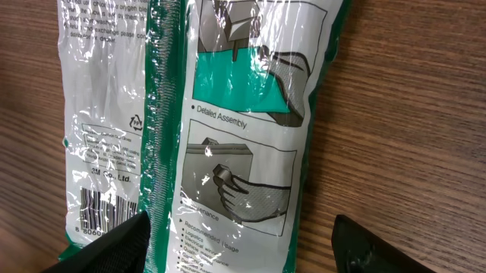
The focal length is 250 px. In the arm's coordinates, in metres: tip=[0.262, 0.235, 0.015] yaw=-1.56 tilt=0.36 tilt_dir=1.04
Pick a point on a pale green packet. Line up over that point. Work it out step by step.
Pale green packet: at (241, 53)
Spot straight below the gripper: (246, 214)
Gap right in the picture ≈ -0.002 m
Gap up in the picture ≈ 0.064 m
Picture right, in the arm's axes = (cos(yaw), sin(yaw)) = (cos(-1.56), sin(-1.56)) = (0.011, -1.000)
Picture up, in the arm's axes = (-sin(yaw), cos(yaw)) = (1.000, 0.011)
Move = gap right × picture right + gap up × picture up = -0.002 × (0.011, -1.000) + 0.064 × (1.000, 0.011) = (0.064, 0.003) m
Target = tip + move = (0.262, 0.235) + (0.064, 0.003) = (0.326, 0.238) m
Distance to move = √(0.064² + 0.003²) = 0.064 m
Lined up before the move (within 0.02 m)? 0.064 ≥ 0.02, so no
